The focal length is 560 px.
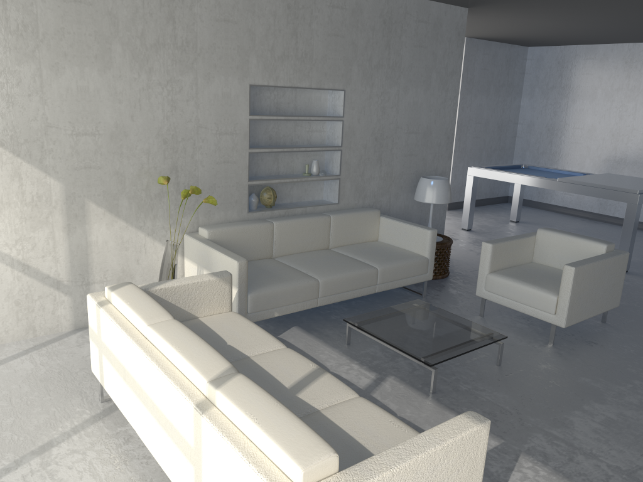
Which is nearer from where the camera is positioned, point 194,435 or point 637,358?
point 194,435

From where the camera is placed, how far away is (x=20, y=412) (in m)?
2.82

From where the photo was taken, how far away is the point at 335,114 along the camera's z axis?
484 centimetres

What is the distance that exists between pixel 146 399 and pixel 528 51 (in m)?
8.49

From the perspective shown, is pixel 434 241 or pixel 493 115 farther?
pixel 493 115

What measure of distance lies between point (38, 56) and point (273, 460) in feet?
9.34

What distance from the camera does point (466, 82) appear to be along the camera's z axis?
8092mm

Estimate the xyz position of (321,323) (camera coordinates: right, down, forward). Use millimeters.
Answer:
(2, 606, 4088)

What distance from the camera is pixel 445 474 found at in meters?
1.78

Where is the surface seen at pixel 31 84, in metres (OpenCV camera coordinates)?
(-1.72, -0.93, 3.30)

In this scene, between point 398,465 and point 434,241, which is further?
point 434,241

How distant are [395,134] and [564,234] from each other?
5.74 ft

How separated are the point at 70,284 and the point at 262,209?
1.57 meters

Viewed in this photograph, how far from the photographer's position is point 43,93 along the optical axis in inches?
132

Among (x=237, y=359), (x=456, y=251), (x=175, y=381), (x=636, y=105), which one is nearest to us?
(x=175, y=381)

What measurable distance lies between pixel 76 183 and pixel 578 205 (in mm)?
7337

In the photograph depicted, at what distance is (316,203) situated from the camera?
16.3 ft

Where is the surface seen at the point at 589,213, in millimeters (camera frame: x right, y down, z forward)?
(4020, -409, 8339)

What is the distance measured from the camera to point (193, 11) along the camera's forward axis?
3.78 meters

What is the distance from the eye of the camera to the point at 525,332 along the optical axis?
13.5ft

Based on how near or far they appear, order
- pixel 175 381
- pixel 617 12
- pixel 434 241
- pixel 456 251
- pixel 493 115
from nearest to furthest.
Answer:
pixel 175 381 < pixel 434 241 < pixel 617 12 < pixel 456 251 < pixel 493 115

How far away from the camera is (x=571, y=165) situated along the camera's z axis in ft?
27.8

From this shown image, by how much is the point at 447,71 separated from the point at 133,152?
3189 mm
